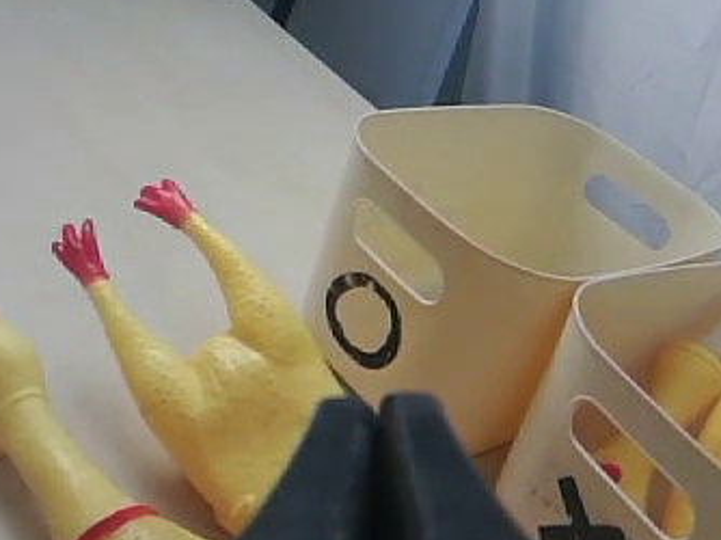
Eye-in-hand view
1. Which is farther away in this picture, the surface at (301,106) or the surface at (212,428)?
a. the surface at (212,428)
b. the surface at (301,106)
b. the surface at (301,106)
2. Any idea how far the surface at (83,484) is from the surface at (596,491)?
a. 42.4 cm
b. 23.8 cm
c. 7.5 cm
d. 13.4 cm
b. 23.8 cm
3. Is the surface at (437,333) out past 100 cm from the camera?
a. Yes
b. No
b. No
